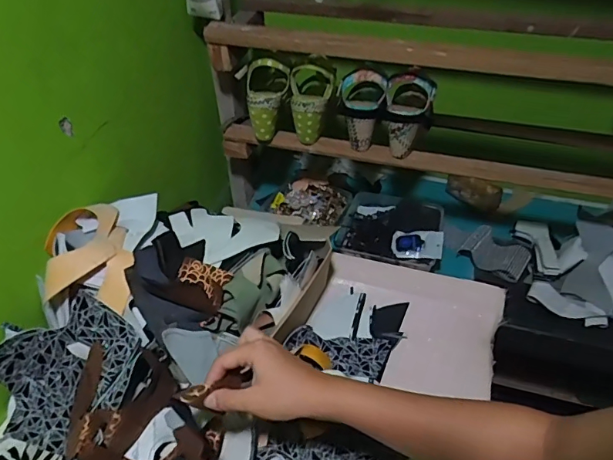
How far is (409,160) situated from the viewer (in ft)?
2.774

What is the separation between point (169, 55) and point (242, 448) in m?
0.708

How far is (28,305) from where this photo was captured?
1.965ft

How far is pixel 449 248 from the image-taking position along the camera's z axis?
1028 mm

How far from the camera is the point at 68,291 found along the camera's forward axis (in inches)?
23.25

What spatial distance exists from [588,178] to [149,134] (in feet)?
2.799

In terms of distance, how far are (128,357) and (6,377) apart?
0.166 m

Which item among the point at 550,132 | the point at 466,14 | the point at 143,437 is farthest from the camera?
the point at 550,132

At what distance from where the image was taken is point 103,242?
2.003 ft

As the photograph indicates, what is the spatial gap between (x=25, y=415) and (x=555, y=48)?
0.991m

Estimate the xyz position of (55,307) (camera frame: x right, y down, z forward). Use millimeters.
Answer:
(-325, 101, 597)

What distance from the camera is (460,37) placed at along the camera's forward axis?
2.759ft

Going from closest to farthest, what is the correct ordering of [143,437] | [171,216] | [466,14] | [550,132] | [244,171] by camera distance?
[143,437]
[171,216]
[466,14]
[550,132]
[244,171]

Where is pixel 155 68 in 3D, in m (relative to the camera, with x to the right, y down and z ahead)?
(-0.292, -0.312, 0.890)

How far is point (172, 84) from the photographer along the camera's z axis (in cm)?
92.3

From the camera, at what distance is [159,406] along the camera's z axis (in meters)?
0.545

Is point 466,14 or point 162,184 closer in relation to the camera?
point 466,14

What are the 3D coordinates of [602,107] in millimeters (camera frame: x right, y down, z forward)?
(633, -261, 984)

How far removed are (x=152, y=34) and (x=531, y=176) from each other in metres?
0.719

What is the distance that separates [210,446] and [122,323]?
18.0cm

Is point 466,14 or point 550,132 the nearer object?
point 466,14

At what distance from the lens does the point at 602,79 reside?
0.673 m

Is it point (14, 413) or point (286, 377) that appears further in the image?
point (14, 413)
